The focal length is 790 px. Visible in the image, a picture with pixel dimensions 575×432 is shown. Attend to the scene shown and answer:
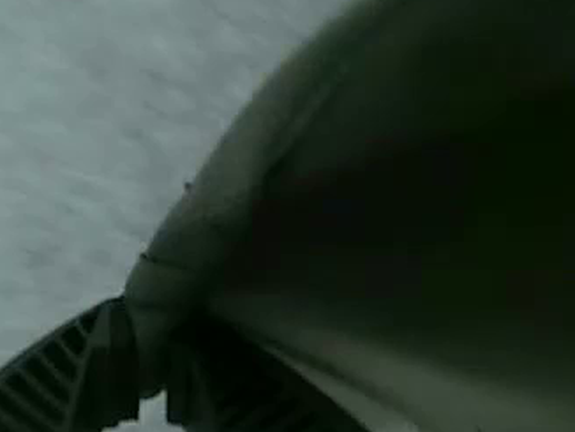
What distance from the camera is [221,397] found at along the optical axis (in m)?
0.109

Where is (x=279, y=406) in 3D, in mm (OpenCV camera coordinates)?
(-1, 25, 107)

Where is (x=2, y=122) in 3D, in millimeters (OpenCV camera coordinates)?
(-149, -49, 402)

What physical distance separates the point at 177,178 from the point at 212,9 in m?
0.081

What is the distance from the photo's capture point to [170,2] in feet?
1.228

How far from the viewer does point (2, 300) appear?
386 mm

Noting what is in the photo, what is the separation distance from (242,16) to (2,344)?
19.7 centimetres

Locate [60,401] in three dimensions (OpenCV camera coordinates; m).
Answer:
(-0.030, 0.025, 0.106)

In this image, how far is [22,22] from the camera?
0.407 metres

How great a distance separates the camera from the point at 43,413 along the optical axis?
10.2 centimetres

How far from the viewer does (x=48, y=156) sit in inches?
15.26

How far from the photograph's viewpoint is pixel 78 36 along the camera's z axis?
392 mm

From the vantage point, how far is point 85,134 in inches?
14.97

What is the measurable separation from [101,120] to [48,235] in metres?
0.062

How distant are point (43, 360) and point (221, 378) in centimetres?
2.6

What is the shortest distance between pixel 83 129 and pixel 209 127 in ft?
0.227

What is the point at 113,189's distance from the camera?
0.369 metres
